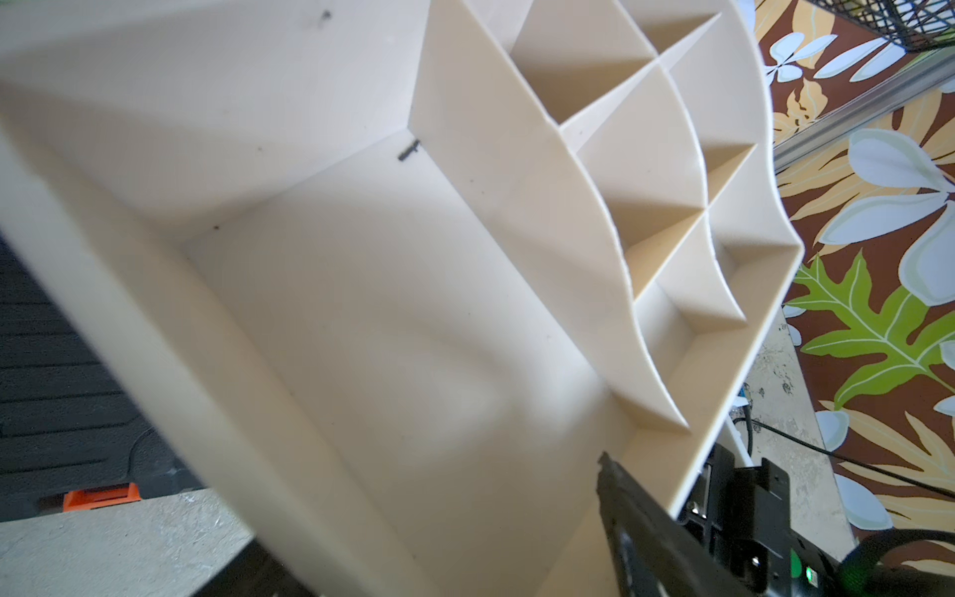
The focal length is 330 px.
Q1. Is the beige organizer at 234,216 on the left or right of the gripper as seen in the photo?
A1. Left.

Q2. In the hand cam, gripper up or down to aim squarely at the beige organizer at 234,216?
A2. Up.

Q3. Is the beige organizer at 234,216 still farther away than 2.8 inches along the line the tool tip is pointing? Answer yes or no.
A3. No.

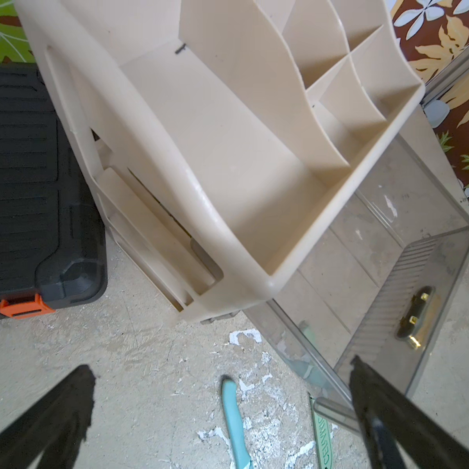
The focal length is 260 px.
Q4. Is the beige organizer at 244,126 on the left or right of the gripper as seen in the photo?
A4. Right.

Q5. In the hand cam, gripper up or down to aim squarely at the beige organizer at 244,126?
A5. Up.

Q6. Is the beige organizer at 244,126 still farther away than 2.1 inches along the line the tool tip is pointing? Answer yes or no.
A6. Yes.

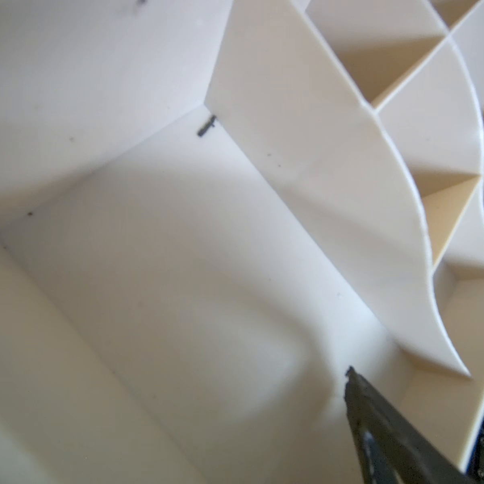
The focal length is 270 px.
Q7. Is the beige organizer at 124,303 on the left or right of the gripper as seen in the photo?
A7. Left.

Q8. In the hand cam, gripper up or down to aim squarely at the beige organizer at 124,303?
A8. Up.

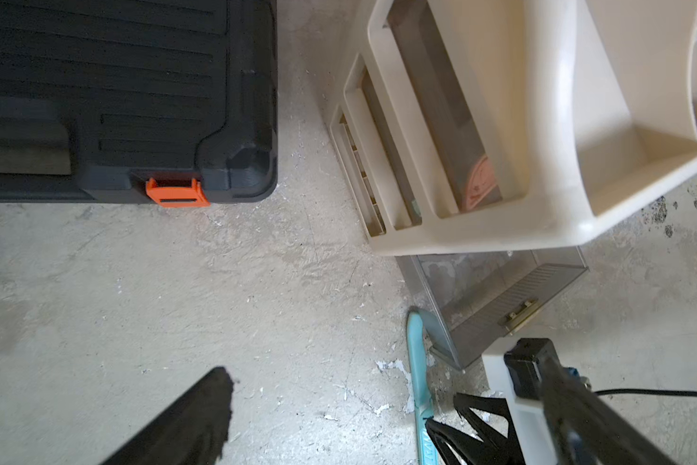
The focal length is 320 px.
Q9. Is the beige organizer at 565,62 on the left or right of the gripper as seen in the photo?
A9. Right.

Q10. In the hand cam, gripper up or down to aim squarely at the beige organizer at 565,62?
A10. Up.

